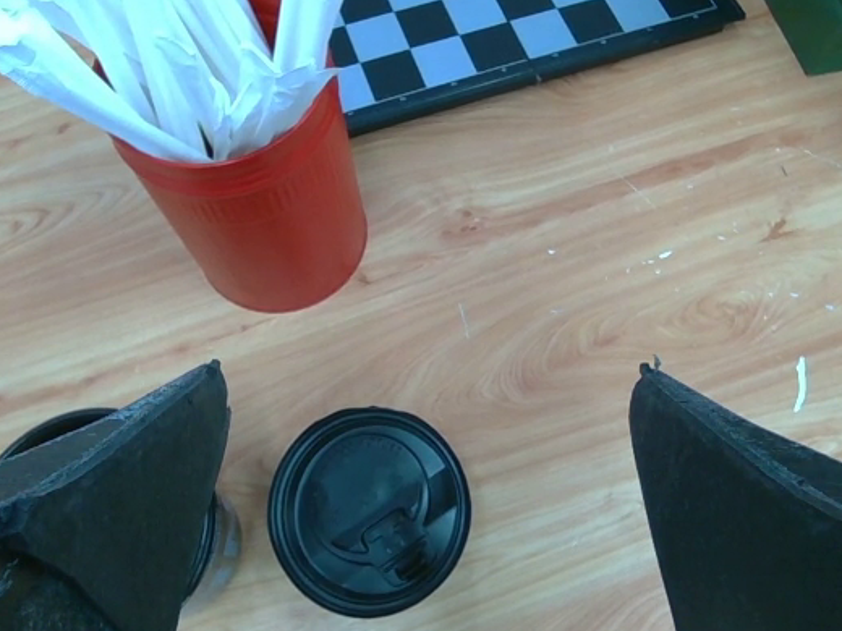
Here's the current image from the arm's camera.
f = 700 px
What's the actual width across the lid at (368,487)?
Something like 0.091 metres.

